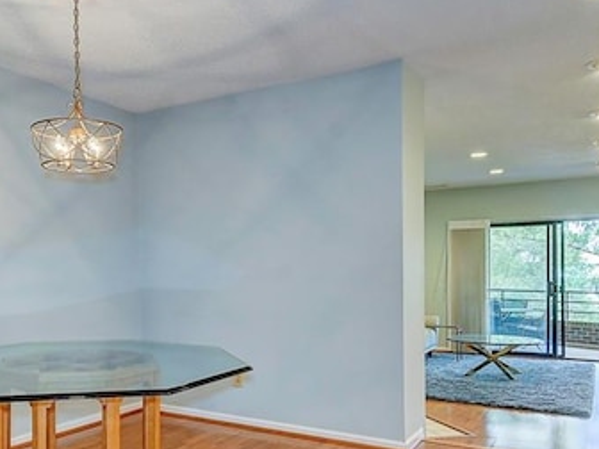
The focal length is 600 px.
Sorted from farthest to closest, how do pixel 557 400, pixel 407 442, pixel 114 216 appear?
pixel 557 400 → pixel 114 216 → pixel 407 442

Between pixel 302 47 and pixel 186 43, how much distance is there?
684 mm

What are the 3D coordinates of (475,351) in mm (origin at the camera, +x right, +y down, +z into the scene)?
(2197, 1642, 7930)

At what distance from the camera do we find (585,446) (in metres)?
4.17

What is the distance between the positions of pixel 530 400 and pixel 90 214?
13.6 ft

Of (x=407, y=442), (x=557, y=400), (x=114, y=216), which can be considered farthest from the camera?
(x=557, y=400)

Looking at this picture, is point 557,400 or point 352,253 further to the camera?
point 557,400

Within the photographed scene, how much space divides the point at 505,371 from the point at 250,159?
13.2ft

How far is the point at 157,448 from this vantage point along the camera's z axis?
2.59 meters

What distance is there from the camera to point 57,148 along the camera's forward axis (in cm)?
273

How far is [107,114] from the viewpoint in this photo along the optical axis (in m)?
4.69

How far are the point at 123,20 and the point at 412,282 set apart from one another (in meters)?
2.39

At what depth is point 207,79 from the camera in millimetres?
4185

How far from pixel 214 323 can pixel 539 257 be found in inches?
231

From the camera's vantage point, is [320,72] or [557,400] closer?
[320,72]

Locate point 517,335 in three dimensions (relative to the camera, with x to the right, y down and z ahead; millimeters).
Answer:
(3026, 1595, 8885)

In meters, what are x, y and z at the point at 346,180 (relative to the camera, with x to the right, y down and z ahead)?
(0.30, -0.28, 4.12)

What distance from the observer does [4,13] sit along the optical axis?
2963mm

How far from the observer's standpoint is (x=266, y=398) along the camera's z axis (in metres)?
4.30

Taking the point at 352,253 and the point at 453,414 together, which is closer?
the point at 352,253

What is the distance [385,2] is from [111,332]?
3.03 meters

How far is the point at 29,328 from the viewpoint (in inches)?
149

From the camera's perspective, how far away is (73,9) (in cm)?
299
